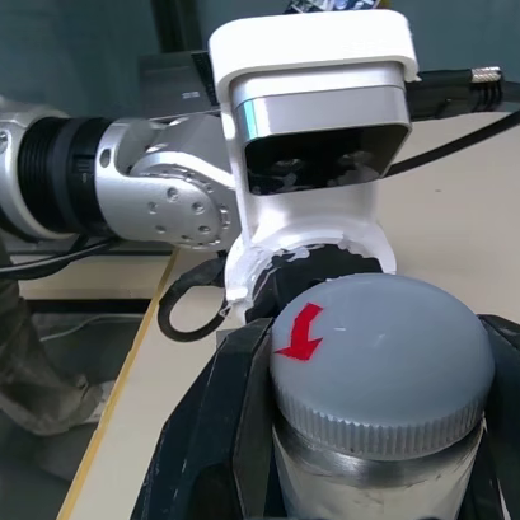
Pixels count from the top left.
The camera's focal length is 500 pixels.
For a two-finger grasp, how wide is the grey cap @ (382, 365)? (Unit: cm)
4.5 cm

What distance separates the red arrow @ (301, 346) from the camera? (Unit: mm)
It's about 104 mm away.

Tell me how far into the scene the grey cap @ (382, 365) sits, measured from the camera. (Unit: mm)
It's roughly 97 mm from the lens.

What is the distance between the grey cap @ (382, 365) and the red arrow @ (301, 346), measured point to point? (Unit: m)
Somewhere around 0.018 m.

